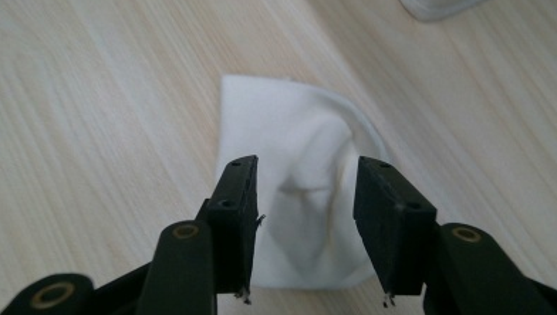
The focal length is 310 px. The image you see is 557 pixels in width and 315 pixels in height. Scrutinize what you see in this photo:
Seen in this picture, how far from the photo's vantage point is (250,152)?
0.453 ft

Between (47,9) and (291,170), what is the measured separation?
0.472ft

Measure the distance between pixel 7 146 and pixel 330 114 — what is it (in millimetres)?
151

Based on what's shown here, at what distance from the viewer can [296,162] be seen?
0.135 meters

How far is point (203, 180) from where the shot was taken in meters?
0.140

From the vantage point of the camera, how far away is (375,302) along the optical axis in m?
0.133

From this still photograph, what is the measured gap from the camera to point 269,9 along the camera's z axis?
0.485ft

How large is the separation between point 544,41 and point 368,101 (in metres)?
0.086

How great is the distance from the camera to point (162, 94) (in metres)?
0.144

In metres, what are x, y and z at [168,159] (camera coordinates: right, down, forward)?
(-0.051, 0.001, 0.141)

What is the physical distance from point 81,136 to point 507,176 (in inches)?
7.69

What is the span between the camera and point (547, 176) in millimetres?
137

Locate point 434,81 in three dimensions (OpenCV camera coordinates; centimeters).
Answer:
(7.2, -3.5, 14.3)

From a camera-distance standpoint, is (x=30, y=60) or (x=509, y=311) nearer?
(x=509, y=311)

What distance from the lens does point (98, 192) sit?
14.0 cm

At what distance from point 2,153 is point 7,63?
0.044 meters

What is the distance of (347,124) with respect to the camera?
0.130 meters

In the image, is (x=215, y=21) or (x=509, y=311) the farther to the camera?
(x=215, y=21)

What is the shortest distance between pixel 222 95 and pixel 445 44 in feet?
0.350

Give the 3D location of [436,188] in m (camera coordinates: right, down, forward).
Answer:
(0.071, 0.014, 0.137)
